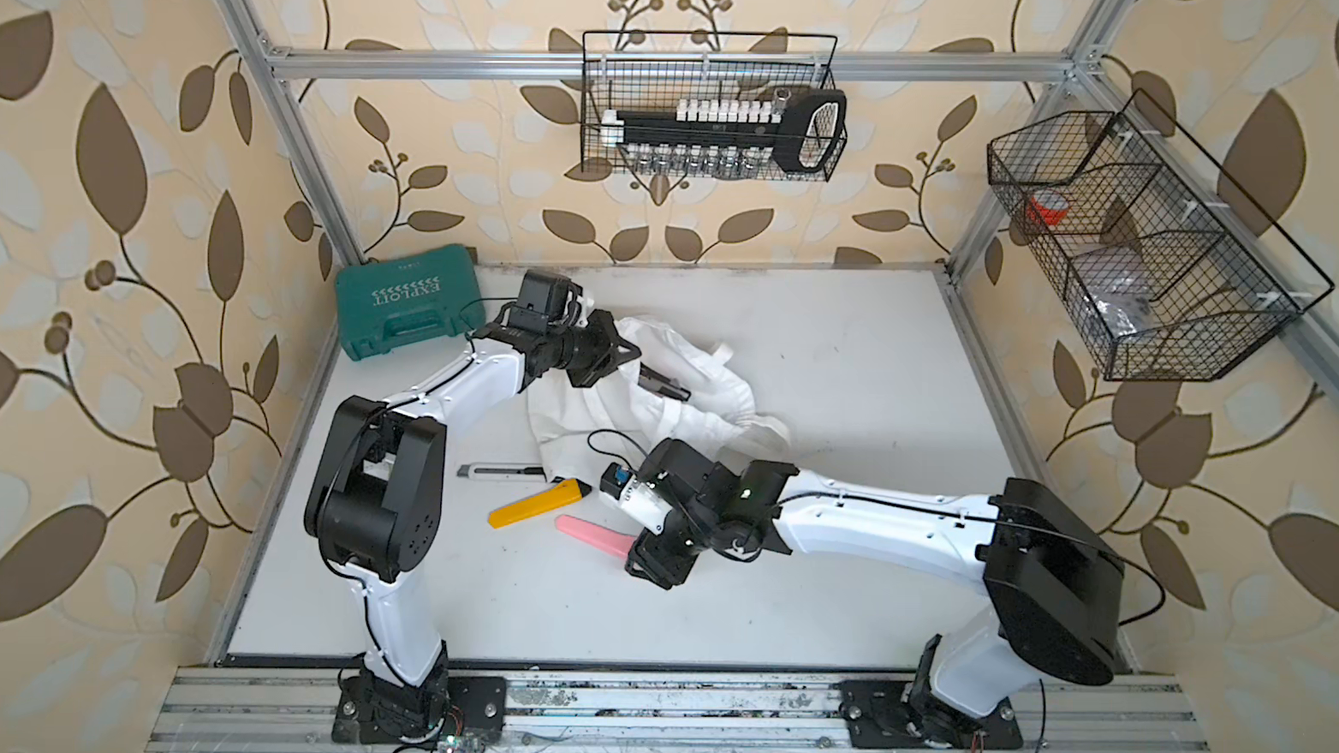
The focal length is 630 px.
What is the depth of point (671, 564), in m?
0.72
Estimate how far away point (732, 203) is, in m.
1.16
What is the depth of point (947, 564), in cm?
47.4
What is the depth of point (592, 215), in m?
1.18
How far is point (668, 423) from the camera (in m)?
0.85
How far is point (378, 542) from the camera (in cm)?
50.0
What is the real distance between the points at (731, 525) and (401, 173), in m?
0.84
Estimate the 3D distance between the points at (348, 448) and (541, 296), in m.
0.32
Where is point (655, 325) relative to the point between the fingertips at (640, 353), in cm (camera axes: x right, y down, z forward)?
2.1, -4.1, 0.3
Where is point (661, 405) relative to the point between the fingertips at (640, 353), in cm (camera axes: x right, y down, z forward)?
2.6, 6.9, -6.1
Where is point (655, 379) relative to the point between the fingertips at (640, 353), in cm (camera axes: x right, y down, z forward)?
2.6, 4.5, 8.3
